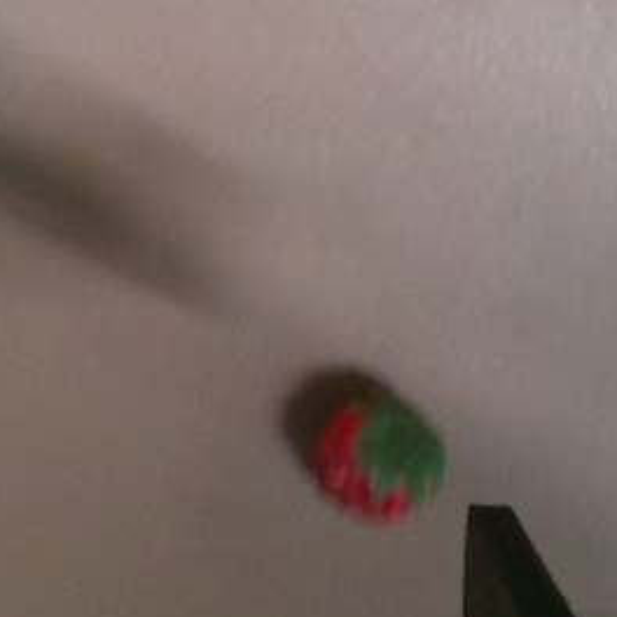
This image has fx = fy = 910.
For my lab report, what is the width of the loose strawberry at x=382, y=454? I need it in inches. roughly 1.2 inches
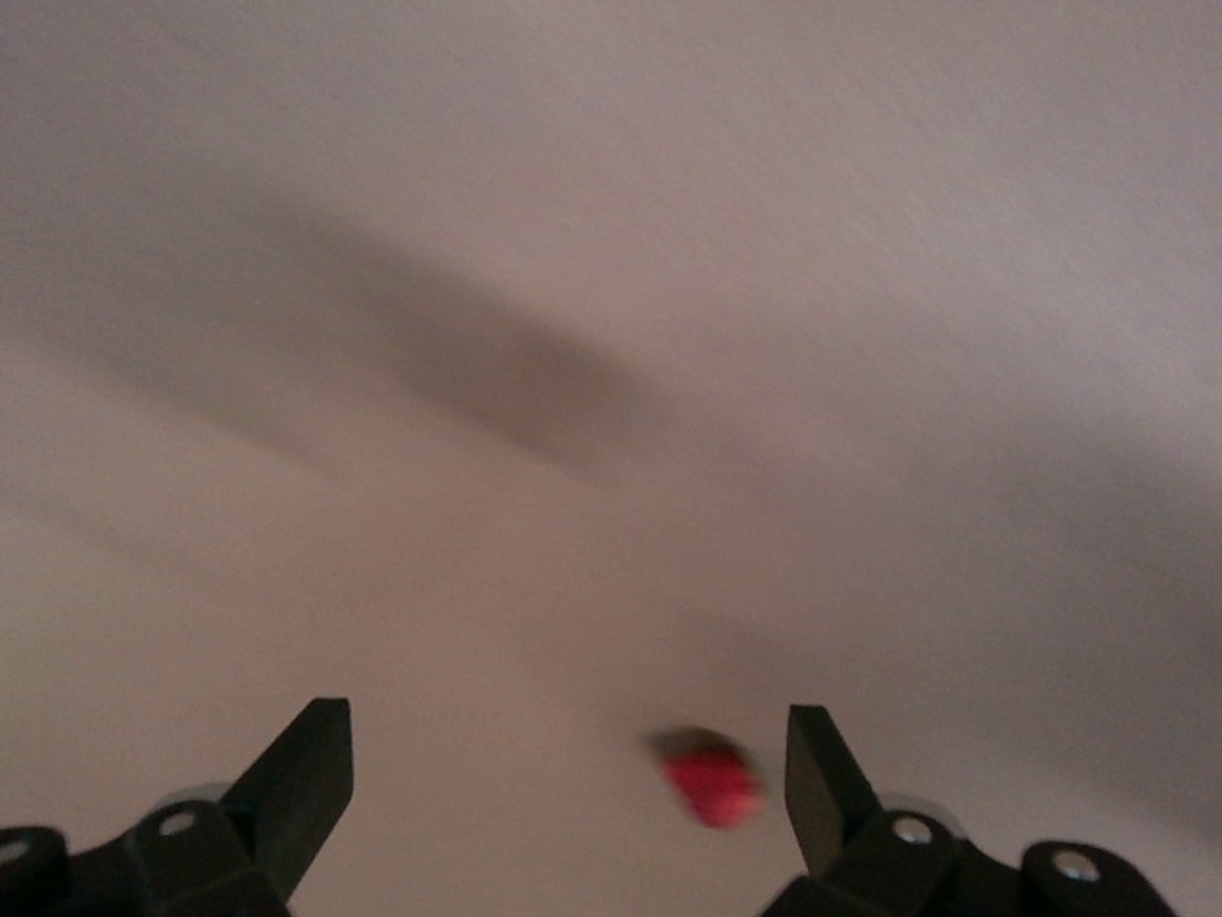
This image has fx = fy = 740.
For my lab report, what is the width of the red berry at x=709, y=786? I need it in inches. roughly 1.1 inches
